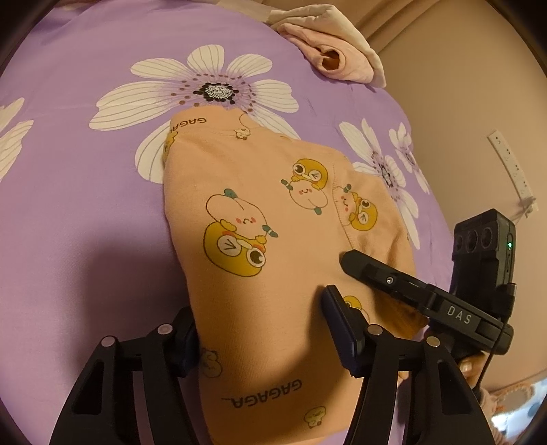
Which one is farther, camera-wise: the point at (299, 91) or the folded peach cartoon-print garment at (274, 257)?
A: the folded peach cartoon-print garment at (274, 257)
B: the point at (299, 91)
B
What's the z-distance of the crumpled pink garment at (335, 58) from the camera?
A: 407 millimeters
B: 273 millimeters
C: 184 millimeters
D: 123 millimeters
B
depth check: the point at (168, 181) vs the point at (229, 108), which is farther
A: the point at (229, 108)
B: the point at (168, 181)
A
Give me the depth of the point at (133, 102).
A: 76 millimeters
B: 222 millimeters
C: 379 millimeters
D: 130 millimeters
D
